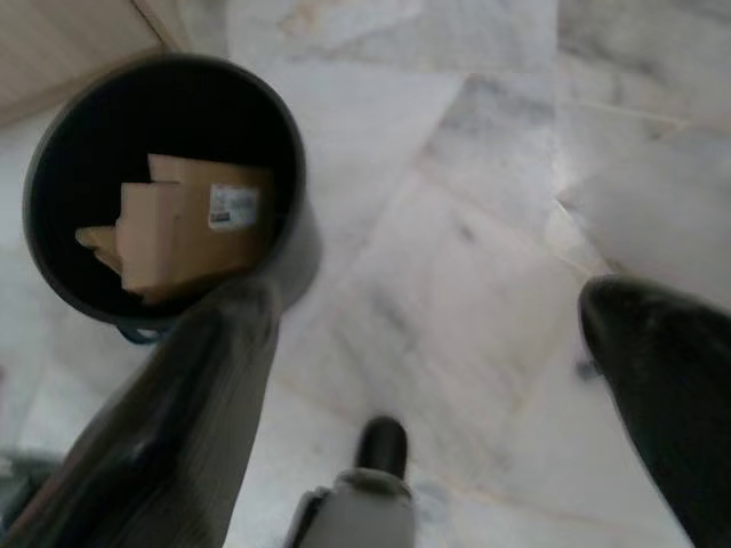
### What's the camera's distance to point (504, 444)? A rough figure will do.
Point (504, 444) sits about 0.64 metres away.

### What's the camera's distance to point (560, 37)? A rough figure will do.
Point (560, 37) sits about 0.71 metres away.

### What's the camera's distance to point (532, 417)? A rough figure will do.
Point (532, 417) sits about 0.64 metres away.

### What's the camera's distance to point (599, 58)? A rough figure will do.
Point (599, 58) sits about 0.71 metres away.

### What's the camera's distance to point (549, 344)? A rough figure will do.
Point (549, 344) sits about 0.65 metres away.

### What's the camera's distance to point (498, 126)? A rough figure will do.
Point (498, 126) sits about 0.70 metres away.

